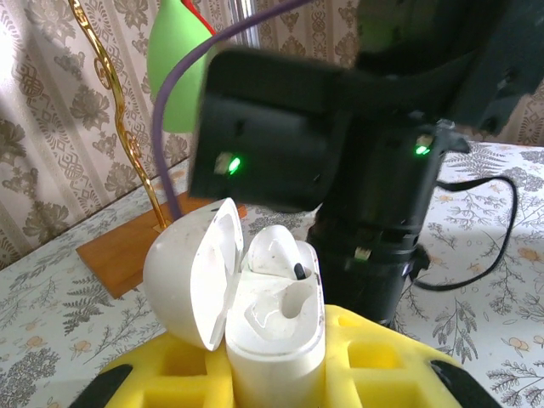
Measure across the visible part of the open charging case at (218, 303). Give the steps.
Physical span ≈ 3.6 cm
Opposite edges: (149, 303), (323, 303)
Span in the image = 323 - 149 = 174 px
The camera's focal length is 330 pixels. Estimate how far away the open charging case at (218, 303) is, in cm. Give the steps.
Depth = focal length * physical span / span in the image = 330 * 3.6 / 174 = 6.8 cm
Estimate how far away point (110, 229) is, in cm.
51.9
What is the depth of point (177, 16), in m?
0.292
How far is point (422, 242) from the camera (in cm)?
40.4
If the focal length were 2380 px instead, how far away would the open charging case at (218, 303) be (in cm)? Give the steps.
Depth = focal length * physical span / span in the image = 2380 * 3.6 / 174 = 49.2 cm
